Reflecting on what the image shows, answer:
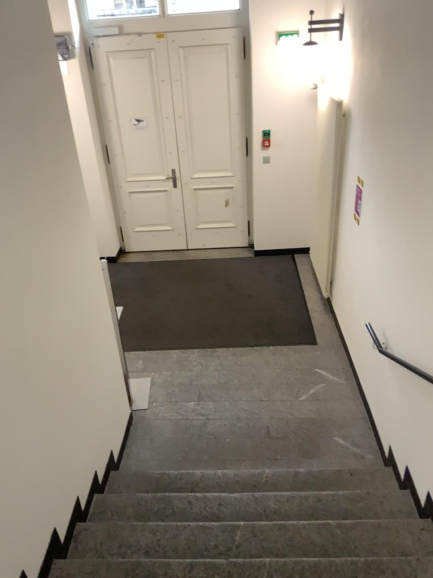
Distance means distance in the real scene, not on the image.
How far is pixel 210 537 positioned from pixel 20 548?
0.98 meters

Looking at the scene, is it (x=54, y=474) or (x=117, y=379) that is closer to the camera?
(x=54, y=474)

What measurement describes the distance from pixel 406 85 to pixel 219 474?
2.67 m

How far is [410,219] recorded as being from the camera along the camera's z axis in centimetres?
274

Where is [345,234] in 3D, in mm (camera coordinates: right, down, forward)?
(1243, -459, 4598)

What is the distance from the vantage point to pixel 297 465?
131 inches

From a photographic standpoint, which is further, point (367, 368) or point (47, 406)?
point (367, 368)

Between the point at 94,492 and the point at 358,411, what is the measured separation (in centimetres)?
214

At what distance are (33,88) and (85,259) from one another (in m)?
1.01

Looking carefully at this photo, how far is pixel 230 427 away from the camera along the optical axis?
151 inches

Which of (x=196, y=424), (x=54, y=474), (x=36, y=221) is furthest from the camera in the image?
(x=196, y=424)

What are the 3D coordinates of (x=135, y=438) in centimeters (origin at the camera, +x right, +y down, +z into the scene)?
(-63, 122, 376)

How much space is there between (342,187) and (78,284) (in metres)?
2.94

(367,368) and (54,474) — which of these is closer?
(54,474)

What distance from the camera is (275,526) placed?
2.58 m

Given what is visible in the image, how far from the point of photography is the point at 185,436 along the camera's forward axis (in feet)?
12.3

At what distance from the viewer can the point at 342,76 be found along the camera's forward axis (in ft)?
14.3

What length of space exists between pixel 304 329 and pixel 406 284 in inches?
83.0

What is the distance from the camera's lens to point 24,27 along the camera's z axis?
2.16 metres

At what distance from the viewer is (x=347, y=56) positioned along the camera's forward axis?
4188mm

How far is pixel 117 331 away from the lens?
3658mm

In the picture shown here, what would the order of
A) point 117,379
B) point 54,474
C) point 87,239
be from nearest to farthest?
point 54,474 < point 87,239 < point 117,379

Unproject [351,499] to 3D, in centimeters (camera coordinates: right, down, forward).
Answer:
(81, 129, 286)
